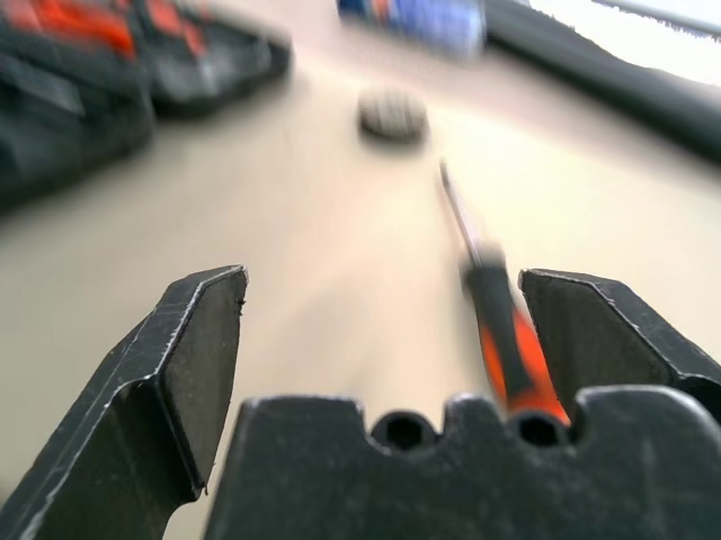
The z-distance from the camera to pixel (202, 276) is 0.087 m.
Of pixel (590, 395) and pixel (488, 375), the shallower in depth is pixel (590, 395).
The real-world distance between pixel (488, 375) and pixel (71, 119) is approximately 0.267 m.
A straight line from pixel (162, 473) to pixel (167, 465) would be 0.001 m long.
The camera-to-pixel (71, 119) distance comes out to 0.256 m.
